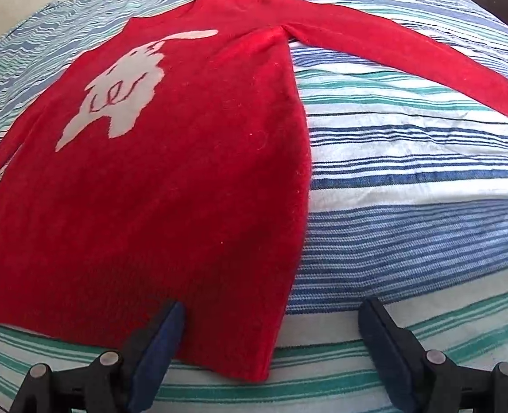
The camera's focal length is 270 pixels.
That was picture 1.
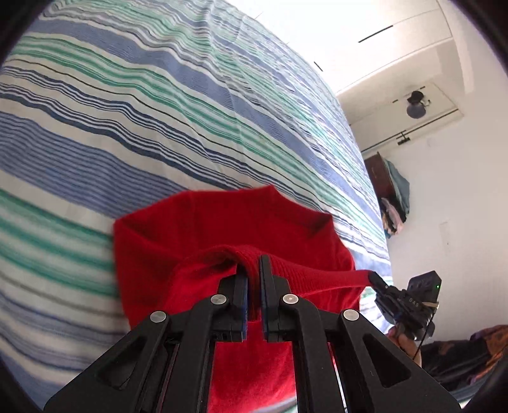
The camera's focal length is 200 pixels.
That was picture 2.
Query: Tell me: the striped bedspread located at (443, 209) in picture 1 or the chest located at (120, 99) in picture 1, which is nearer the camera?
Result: the striped bedspread
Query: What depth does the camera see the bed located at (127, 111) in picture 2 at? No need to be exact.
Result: 17 centimeters
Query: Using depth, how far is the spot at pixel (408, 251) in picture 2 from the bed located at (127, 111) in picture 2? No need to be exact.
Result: 228 centimeters
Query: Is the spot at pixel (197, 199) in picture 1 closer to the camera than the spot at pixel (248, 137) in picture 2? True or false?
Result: true
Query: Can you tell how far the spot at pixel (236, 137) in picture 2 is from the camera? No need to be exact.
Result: 28 centimeters
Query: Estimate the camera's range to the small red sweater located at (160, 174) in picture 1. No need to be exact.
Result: 17 centimeters
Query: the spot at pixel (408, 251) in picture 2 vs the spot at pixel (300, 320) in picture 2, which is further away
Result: the spot at pixel (408, 251) in picture 2
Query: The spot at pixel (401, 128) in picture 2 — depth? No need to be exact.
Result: 183 centimeters
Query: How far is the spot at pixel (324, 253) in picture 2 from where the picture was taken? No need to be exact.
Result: 29 centimeters
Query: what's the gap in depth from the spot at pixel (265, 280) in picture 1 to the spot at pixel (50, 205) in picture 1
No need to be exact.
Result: 5 centimeters
